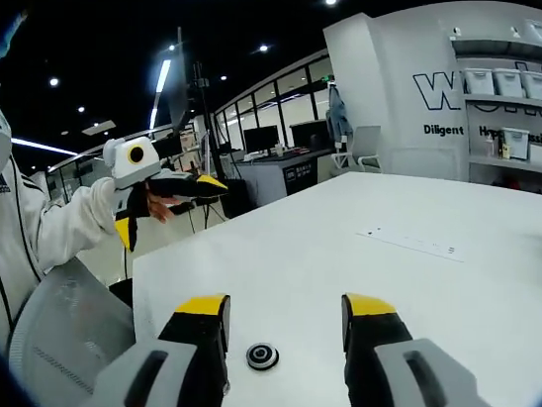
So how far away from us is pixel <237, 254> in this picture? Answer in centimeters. 53.6
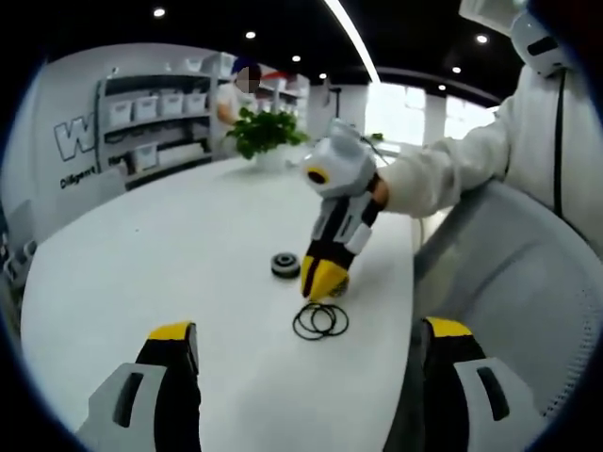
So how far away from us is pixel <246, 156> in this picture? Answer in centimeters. 81.6
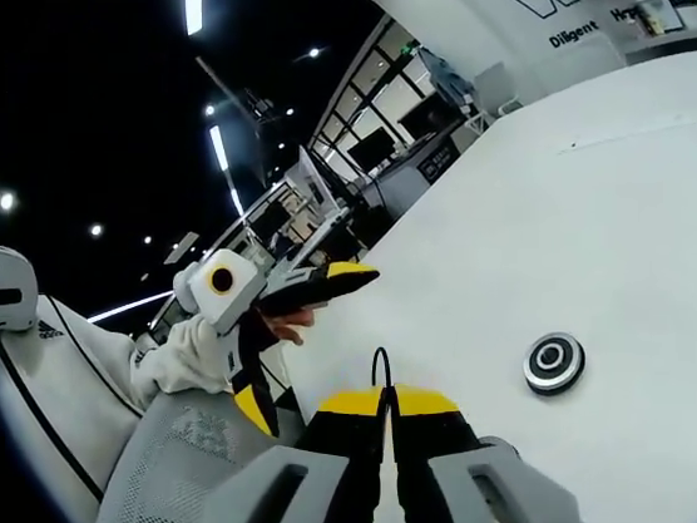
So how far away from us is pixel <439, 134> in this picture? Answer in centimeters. 203.8
